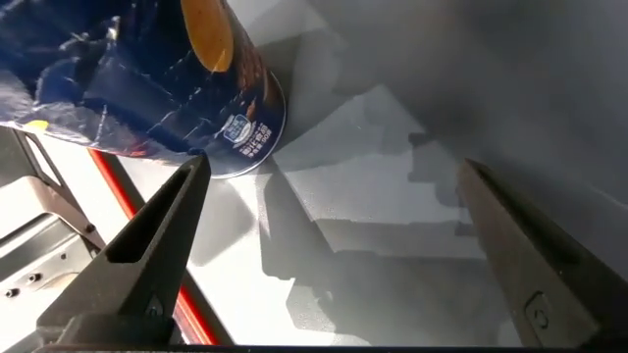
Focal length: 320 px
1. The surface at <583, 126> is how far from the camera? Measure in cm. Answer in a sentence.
The surface at <583, 126> appears at a camera distance of 15.7 centimeters.
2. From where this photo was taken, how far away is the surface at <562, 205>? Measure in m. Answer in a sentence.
From where the picture was taken, the surface at <562, 205> is about 0.153 meters away.
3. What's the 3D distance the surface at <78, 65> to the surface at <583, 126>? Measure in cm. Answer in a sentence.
Measured point to point, the surface at <78, 65> and the surface at <583, 126> are 20.3 centimeters apart.
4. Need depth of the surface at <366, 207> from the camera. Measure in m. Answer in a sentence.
The z-distance from the camera to the surface at <366, 207> is 0.166 meters.
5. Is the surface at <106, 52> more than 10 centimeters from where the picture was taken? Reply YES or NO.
NO
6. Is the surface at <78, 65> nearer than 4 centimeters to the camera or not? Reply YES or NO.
NO
